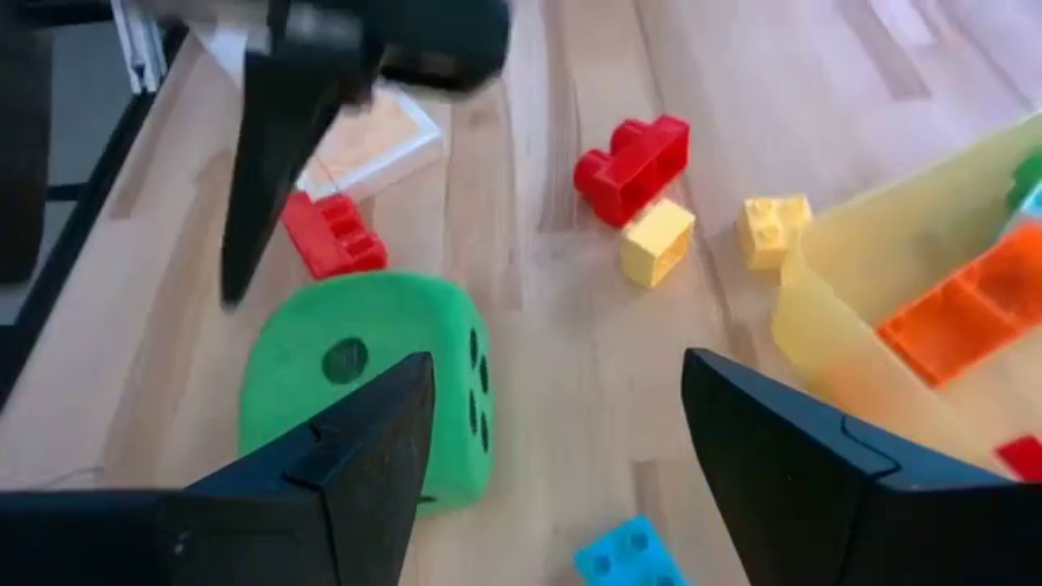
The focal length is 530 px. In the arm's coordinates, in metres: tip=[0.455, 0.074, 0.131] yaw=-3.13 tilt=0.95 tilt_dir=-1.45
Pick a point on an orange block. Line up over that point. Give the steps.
Orange block: at (979, 310)
Where the gripper would land: (591, 514)
Offset right in the picture ≈ 0.157 m
Offset up in the picture ≈ 0.063 m
Picture right, in the arm's axes = (cos(yaw), sin(yaw)) = (cos(-3.13), sin(-3.13)) = (-1.000, -0.012)
Picture up, in the arm's axes = (-sin(yaw), cos(yaw)) = (0.012, -1.000)
Move = offset right * picture right + offset up * picture up = 0.157 * (-1.000, -0.012) + 0.063 * (0.012, -1.000) = (-0.156, -0.065) m
New position = tip + move = (0.455, 0.074) + (-0.156, -0.065) = (0.299, 0.009) m
Length of the move = sqrt((-0.156)^2 + (-0.065)^2) = 0.169 m
Lined up before the move (within 0.02 m)? 0.169 >= 0.02, so no
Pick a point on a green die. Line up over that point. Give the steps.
Green die: at (367, 318)
Where the gripper would land: (591, 514)
Offset right in the picture ≈ -0.073 m
Offset up in the picture ≈ 0.053 m
Picture right, in the arm's axes = (cos(yaw), sin(yaw)) = (cos(-3.13), sin(-3.13)) = (-1.000, -0.012)
Picture up, in the arm's axes = (-sin(yaw), cos(yaw)) = (0.012, -1.000)
Move = offset right * picture right + offset up * picture up = -0.073 * (-1.000, -0.012) + 0.053 * (0.012, -1.000) = (0.074, -0.052) m
New position = tip + move = (0.455, 0.074) + (0.074, -0.052) = (0.529, 0.022) m
Length of the move = sqrt(0.074^2 + (-0.052)^2) = 0.090 m
Lined up before the move (within 0.02 m)? 0.090 >= 0.02, so no
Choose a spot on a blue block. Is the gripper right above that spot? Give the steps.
Blue block: at (627, 560)
Where the gripper would land: (591, 514)
Offset right in the picture ≈ 0.013 m
Offset up in the picture ≈ -0.020 m
Picture right, in the arm's axes = (cos(yaw), sin(yaw)) = (cos(-3.13), sin(-3.13)) = (-1.000, -0.012)
Picture up, in the arm's axes = (-sin(yaw), cos(yaw)) = (0.012, -1.000)
Move = offset right * picture right + offset up * picture up = 0.013 * (-1.000, -0.012) + (-0.020) * (0.012, -1.000) = (-0.013, 0.020) m
New position = tip + move = (0.455, 0.074) + (-0.013, 0.020) = (0.442, 0.094) m
Length of the move = sqrt((-0.013)^2 + 0.020^2) = 0.024 m
Lined up (within 0.02 m)? 0.024 >= 0.02, so no
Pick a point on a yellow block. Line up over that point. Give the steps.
Yellow block: at (656, 235)
Where the gripper would land: (591, 514)
Offset right in the picture ≈ 0.041 m
Offset up in the picture ≈ 0.120 m
Picture right, in the arm's axes = (cos(yaw), sin(yaw)) = (cos(-3.13), sin(-3.13)) = (-1.000, -0.012)
Picture up, in the arm's axes = (-sin(yaw), cos(yaw)) = (0.012, -1.000)
Move = offset right * picture right + offset up * picture up = 0.041 * (-1.000, -0.012) + 0.120 * (0.012, -1.000) = (-0.040, -0.120) m
New position = tip + move = (0.455, 0.074) + (-0.040, -0.120) = (0.415, -0.046) m
Length of the move = sqrt((-0.040)^2 + (-0.120)^2) = 0.126 m
Lined up before the move (within 0.02 m)? 0.126 >= 0.02, so no
